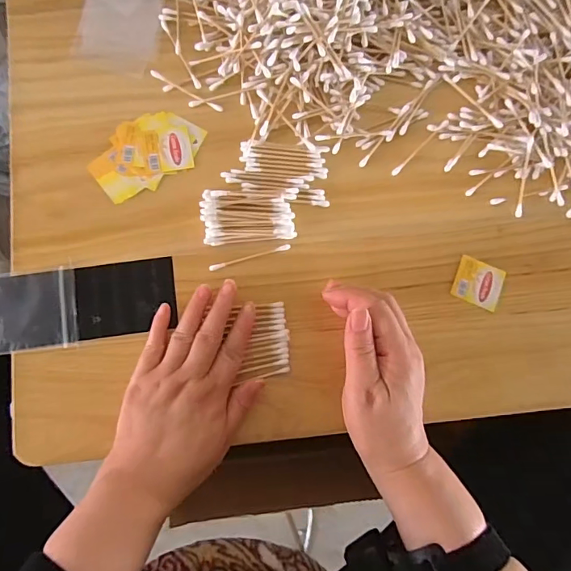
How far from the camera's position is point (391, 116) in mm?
426

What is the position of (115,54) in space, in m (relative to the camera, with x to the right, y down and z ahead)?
(-0.154, -0.210, 0.392)

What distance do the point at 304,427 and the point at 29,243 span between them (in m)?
0.279

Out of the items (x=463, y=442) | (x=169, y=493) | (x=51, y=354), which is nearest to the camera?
(x=169, y=493)

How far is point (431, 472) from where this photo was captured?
339mm

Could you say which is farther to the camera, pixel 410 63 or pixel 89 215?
pixel 410 63

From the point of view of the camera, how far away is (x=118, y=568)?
11.63 inches

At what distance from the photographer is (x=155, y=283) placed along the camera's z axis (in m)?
0.387

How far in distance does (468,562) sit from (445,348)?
0.539 feet

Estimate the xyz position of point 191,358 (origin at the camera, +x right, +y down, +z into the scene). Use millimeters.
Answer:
(-75, 57, 359)

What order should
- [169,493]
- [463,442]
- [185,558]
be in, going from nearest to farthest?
[169,493]
[185,558]
[463,442]

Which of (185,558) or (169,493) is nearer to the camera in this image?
(169,493)

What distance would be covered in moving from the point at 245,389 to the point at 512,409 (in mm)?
238

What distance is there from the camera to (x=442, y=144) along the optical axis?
43.3cm

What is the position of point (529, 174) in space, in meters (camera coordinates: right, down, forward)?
(0.226, -0.104, 0.442)

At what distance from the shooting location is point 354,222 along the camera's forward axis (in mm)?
418

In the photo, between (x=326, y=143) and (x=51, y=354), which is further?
(x=326, y=143)

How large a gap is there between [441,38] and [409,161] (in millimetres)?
123

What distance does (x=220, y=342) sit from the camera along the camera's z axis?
1.218 feet

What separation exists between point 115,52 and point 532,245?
42.2cm

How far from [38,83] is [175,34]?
0.130m

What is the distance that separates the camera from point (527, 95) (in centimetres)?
42.9

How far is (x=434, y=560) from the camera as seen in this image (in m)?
0.322
